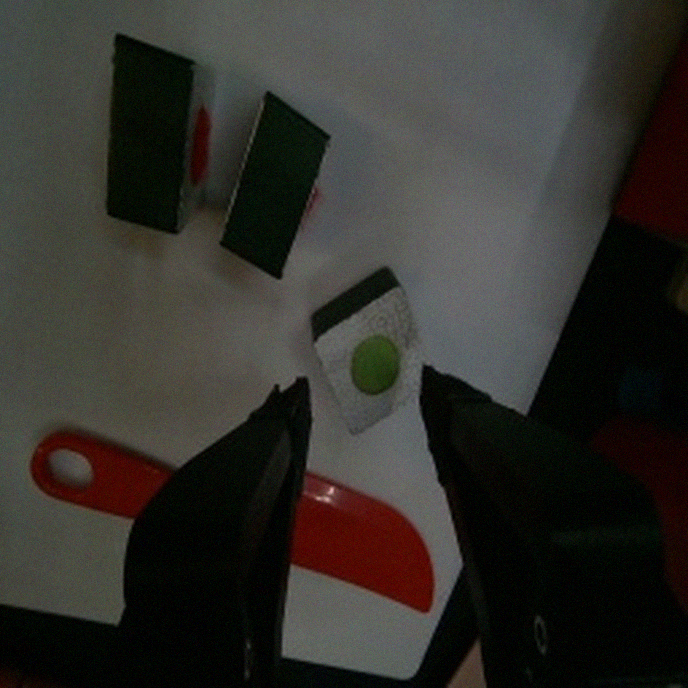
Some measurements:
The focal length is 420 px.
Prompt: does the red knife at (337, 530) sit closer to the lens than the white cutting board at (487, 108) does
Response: No

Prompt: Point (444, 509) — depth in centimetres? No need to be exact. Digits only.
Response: 22

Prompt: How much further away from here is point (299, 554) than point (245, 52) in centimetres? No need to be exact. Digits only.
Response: 7

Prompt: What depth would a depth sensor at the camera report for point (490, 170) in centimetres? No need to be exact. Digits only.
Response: 17

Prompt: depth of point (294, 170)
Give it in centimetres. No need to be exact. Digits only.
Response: 12

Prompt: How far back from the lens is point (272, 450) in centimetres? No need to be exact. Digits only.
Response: 10

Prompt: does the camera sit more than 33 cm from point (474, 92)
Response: No

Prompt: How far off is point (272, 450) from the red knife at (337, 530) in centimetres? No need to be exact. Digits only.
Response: 12

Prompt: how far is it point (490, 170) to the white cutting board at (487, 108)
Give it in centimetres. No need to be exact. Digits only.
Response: 2

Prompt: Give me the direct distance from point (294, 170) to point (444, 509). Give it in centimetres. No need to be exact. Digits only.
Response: 15

